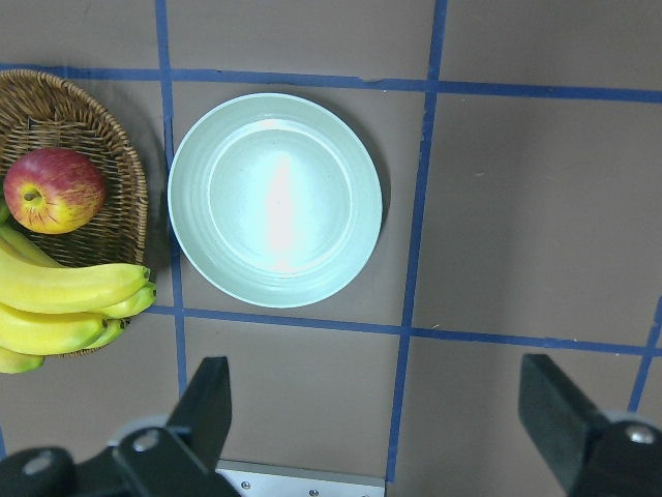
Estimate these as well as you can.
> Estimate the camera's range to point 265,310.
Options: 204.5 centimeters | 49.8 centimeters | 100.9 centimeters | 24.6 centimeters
49.8 centimeters
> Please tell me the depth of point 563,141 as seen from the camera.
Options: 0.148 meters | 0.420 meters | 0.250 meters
0.420 meters
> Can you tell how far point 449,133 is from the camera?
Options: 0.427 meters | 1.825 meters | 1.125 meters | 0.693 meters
0.427 meters
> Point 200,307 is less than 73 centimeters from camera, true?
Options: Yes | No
Yes
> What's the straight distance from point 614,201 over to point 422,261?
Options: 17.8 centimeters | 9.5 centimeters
17.8 centimeters
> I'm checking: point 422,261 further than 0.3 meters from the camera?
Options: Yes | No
Yes
